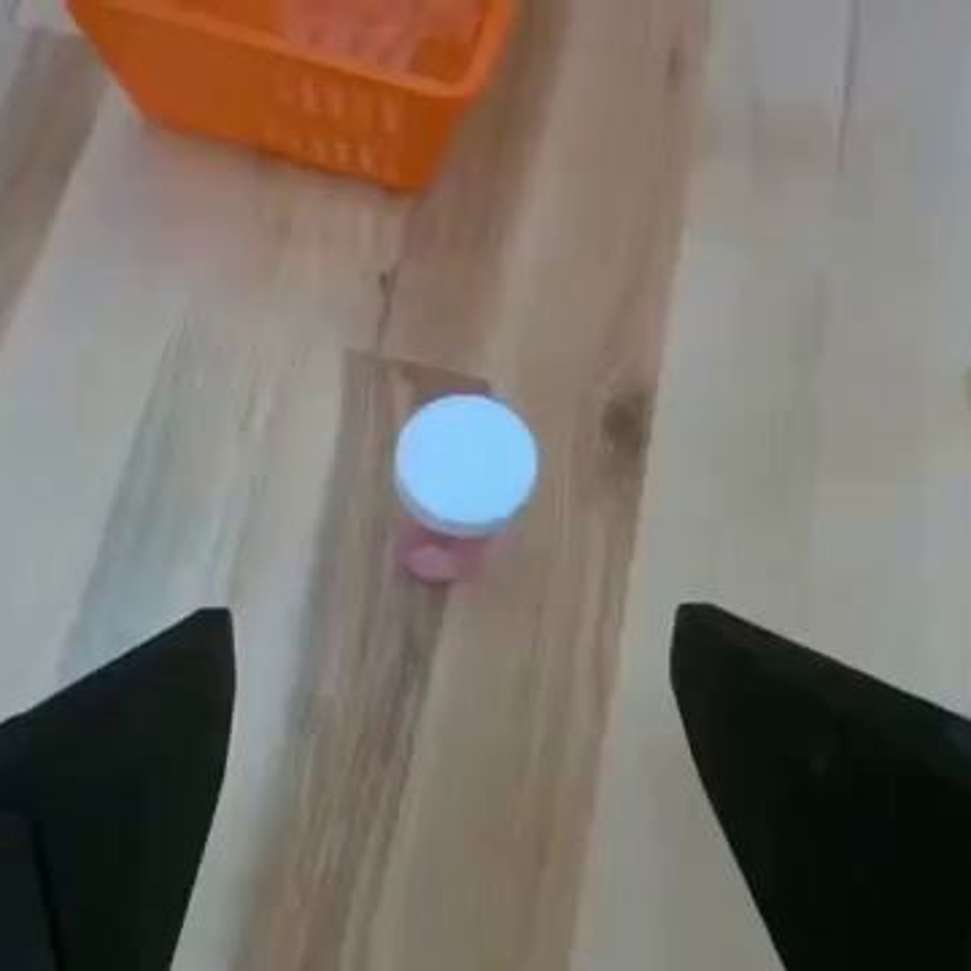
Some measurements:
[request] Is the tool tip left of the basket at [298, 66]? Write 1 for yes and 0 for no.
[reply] 0
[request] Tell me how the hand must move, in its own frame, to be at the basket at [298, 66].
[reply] 3.2 cm to the left / 8.1 cm up / 13.9 cm forward
